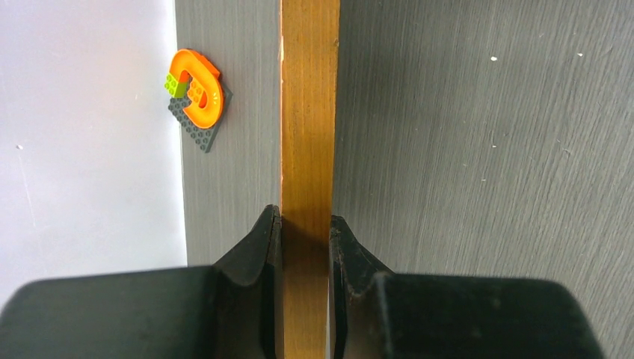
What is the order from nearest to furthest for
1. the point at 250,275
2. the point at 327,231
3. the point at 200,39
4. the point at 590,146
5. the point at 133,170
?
the point at 250,275 → the point at 327,231 → the point at 590,146 → the point at 200,39 → the point at 133,170

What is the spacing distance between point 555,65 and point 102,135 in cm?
62.3

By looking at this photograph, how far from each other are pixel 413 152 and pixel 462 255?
12.5 cm

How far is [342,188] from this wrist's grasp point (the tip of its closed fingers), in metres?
0.28

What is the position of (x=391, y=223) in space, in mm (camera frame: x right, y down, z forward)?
(91, 52, 394)

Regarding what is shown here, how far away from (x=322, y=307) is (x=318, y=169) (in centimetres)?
5.5

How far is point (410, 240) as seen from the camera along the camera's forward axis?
0.38 m

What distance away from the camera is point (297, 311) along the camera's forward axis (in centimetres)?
12.7

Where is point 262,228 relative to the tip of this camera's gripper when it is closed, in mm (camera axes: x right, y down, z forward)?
(-16, -2, -37)

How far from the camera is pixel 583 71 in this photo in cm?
26.1

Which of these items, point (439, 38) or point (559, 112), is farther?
point (439, 38)

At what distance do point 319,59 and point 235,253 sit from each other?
64mm

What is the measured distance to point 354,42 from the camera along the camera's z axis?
37.1 centimetres

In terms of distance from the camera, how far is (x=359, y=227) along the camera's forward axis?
0.42 meters

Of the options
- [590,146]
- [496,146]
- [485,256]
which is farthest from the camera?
[485,256]

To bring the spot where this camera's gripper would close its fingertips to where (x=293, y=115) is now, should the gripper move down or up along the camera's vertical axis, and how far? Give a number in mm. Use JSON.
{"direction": "up", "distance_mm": 40}

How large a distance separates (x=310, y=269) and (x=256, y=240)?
30 mm

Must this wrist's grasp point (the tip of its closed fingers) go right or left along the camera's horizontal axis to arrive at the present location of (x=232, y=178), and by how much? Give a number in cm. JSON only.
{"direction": "left", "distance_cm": 14.3}

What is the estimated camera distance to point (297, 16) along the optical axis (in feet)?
0.32

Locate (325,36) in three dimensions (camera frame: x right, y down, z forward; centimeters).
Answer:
(0.3, -4.5, 10.0)

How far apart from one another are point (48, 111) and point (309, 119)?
546 mm

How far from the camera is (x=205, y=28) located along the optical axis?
51.7 centimetres

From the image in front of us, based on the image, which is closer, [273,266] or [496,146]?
[273,266]

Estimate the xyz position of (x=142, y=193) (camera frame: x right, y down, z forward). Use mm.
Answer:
(-335, 25, 617)

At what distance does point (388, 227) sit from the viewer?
0.40 m

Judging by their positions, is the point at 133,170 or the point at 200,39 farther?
the point at 133,170

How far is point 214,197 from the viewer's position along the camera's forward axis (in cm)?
59.8
